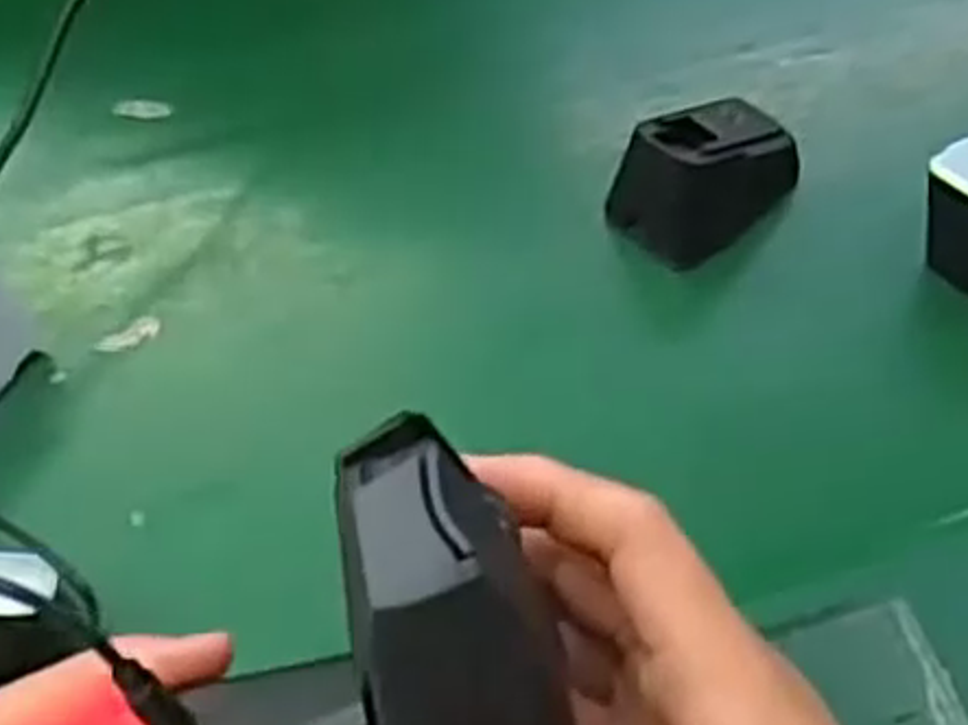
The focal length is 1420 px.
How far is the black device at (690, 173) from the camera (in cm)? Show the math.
Edges: (628, 238), (767, 112)
True span ≈ 6.7 cm
Apparent span = sqrt((767 - 628)^2 + (238 - 112)^2) = 188 px
Depth = focal length * true span / apparent span = 1420 * 6.7 / 188 = 50.6 cm
